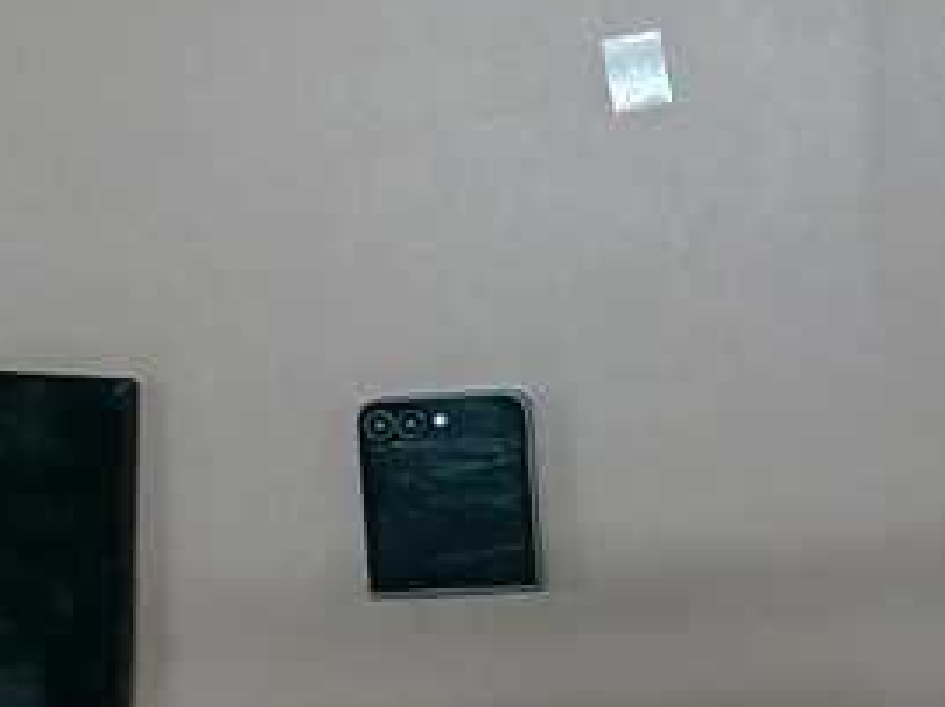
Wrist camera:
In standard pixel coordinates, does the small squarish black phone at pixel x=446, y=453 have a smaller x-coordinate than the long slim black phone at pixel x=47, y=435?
No
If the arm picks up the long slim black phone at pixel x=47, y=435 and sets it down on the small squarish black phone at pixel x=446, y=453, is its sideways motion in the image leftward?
No
